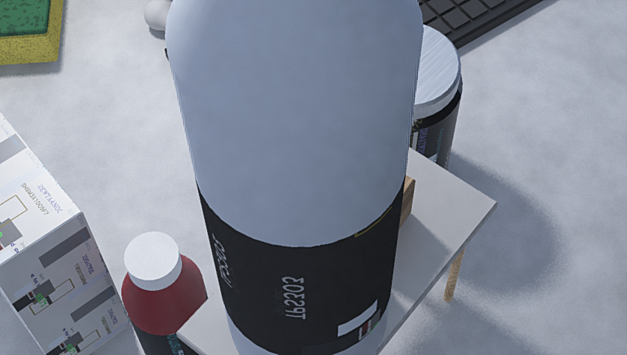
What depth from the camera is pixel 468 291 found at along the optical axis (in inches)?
25.41

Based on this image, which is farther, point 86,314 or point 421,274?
point 86,314

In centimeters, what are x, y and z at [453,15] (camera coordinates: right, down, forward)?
(11.3, -13.1, 75.9)

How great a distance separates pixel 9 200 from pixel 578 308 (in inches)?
14.80

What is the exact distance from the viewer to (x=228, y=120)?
11.83 inches

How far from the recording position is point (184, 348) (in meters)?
0.568

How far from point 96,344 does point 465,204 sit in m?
0.261

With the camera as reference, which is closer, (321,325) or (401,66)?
(401,66)

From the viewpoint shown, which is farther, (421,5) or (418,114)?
(421,5)

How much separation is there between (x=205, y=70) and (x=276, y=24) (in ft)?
0.104

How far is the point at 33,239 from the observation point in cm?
49.9

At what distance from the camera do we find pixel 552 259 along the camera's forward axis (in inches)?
25.90

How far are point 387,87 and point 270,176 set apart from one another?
2.03 inches

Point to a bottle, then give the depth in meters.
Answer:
[160, 292], 0.521 meters

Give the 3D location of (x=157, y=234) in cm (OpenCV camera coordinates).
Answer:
(-8.7, 3.1, 52.1)

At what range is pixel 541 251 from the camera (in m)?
0.661

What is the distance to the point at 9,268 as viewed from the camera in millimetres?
498

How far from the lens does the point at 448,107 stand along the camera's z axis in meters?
0.597
